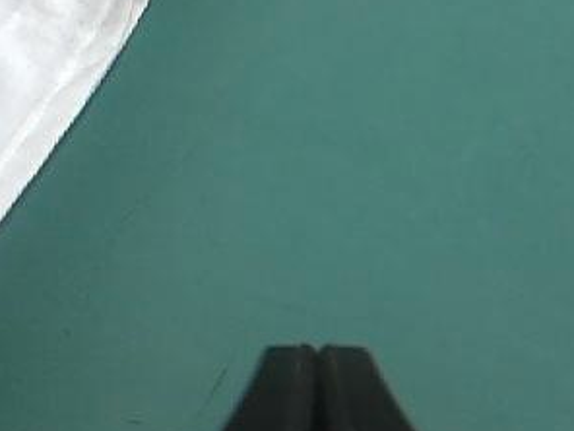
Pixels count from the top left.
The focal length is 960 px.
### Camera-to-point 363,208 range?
437 mm

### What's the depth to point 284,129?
449 mm

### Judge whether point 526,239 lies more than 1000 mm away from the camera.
no

